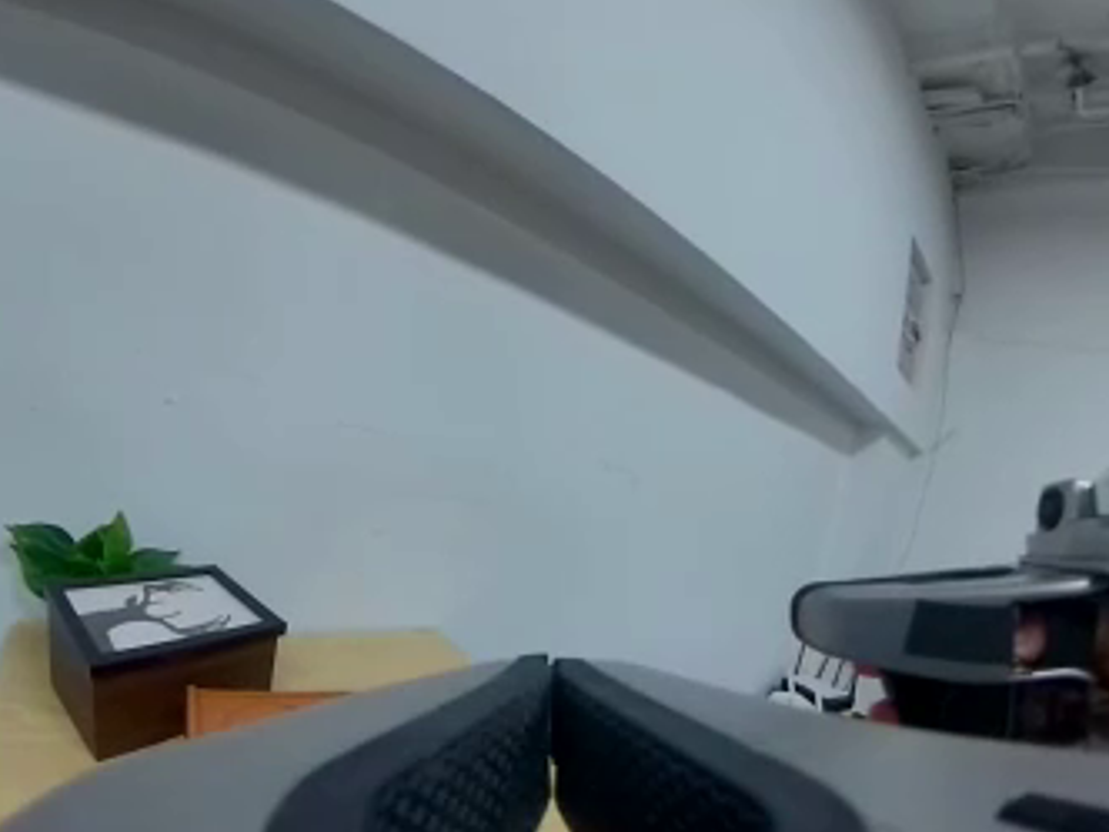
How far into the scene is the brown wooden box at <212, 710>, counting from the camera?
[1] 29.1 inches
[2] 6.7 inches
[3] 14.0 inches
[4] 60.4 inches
3
